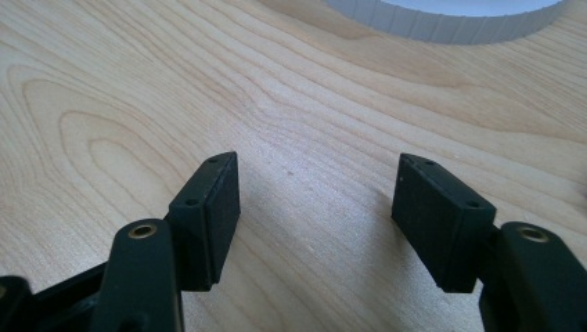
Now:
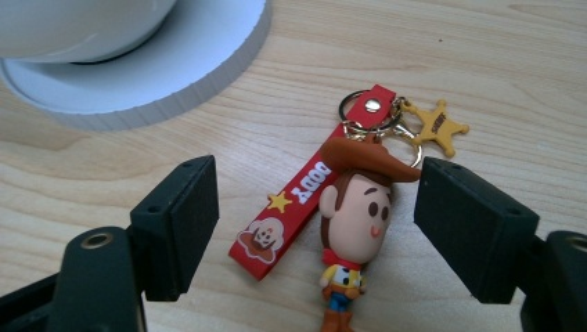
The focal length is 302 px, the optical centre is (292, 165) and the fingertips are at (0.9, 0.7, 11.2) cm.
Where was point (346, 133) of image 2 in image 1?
out of view
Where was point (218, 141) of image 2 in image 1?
[532, 80]
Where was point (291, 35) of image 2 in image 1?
out of view
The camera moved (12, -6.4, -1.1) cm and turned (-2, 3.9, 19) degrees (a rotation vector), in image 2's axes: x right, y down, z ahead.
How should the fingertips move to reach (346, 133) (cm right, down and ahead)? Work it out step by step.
In image 1: out of view, so can't triangulate
Estimated depth ≈ 14.0 cm
Right of the camera = (x − centre x) × depth / focal length = (346 − 292) × 14.0 / 302 = 2.5 cm
Down from the camera = (y − centre y) × depth / focal length = (133 − 165) × 14.0 / 302 = -1.5 cm
Offset = (right, down, depth) − fingertips = (2.5, -1.5, 14.0) − (0.9, 0.7, 11.2) = (1.6, -2.2, 2.8) cm
Between the fingers? no
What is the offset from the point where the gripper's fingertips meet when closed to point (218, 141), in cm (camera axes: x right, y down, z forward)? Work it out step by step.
In image 1: (532, 80)
Lens distortion: small
Without the rotation = (532, 80) rotated by (2, -3.9, -19) degrees = (463, 5)
Parallax in x = 463 − 218 = 245 px
Pixels from centre = 463 − 292 = 171 px
Depth = (focal length × move right − pixels from centre × move ahead) / parallax = (302 × 12 − 171 × (-1.1)) / 245 = (3624 − (-188.1)) / 245 = 3812.1 / 245 = 15.6 cm
Right of the camera = (x − centre x) × depth / focal length = (218 − 292) × 15.6 / 302 = -3.8 cm
Down from the camera = (y − centre y) × depth / focal length = (141 − 165) × 15.6 / 302 = -1.2 cm
Offset = (right, down, depth) − fingertips = (-3.8, -1.2, 15.6) − (0.9, 0.7, 11.2) = (-4.7, -1.9, 4.4) cm
Between the fingers? no
